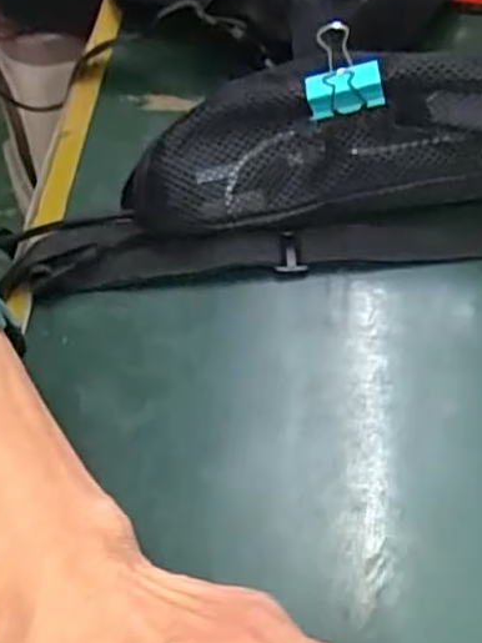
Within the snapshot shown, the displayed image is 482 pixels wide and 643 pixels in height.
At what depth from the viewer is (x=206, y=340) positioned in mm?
429

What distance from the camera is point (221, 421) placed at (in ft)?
1.30

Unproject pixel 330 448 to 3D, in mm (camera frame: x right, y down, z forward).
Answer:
(44, 62, 380)

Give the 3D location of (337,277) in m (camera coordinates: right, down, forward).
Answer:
(0.055, -0.025, 0.440)

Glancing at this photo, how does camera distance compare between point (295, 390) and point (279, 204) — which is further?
point (279, 204)

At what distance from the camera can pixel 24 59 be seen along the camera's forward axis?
107.4 centimetres

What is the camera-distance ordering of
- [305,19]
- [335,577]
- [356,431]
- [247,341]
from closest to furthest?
1. [335,577]
2. [356,431]
3. [247,341]
4. [305,19]

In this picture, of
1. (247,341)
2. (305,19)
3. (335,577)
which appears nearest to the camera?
(335,577)

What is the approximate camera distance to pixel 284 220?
0.45m

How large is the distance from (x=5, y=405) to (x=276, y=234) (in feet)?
0.65

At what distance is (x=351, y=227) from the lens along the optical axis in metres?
0.45

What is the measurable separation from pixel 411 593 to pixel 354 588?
0.083 feet

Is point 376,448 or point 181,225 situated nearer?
point 376,448

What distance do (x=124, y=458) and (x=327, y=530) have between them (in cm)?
10.6

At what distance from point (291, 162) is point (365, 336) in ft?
0.35

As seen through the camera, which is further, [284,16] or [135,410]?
[284,16]

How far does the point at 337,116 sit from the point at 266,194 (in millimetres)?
59

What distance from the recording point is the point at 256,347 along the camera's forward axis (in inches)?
16.57

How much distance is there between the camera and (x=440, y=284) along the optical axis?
0.43 meters

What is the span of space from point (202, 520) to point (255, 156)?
0.650ft

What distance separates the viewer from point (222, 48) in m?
0.55

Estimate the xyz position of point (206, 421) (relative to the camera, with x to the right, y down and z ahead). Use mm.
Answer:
(-16, 50, 396)

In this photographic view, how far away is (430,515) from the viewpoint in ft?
1.17
